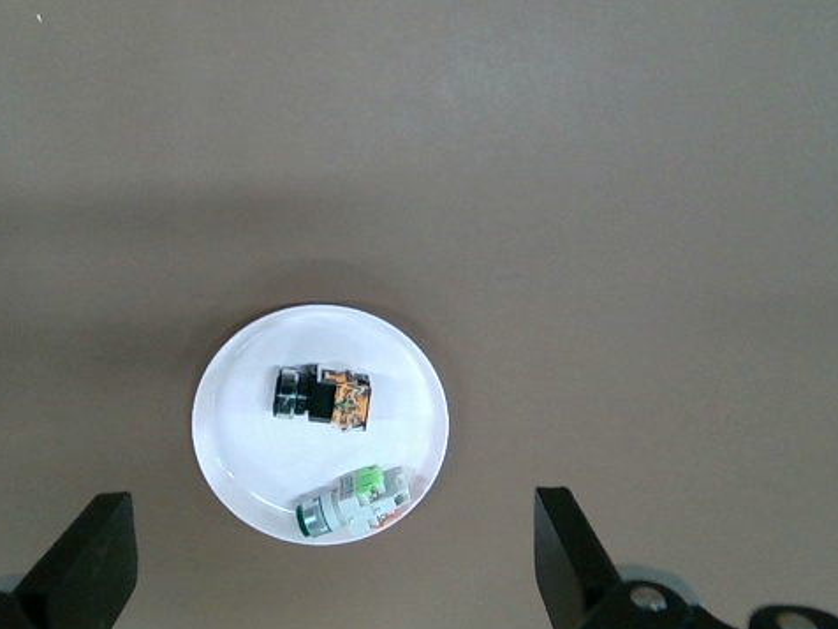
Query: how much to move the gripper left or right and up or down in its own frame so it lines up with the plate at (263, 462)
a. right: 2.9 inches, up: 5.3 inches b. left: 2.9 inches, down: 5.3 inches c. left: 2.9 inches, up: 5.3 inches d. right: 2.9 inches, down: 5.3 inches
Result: b. left: 2.9 inches, down: 5.3 inches
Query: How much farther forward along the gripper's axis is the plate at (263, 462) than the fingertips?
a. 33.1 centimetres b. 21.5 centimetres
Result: a. 33.1 centimetres
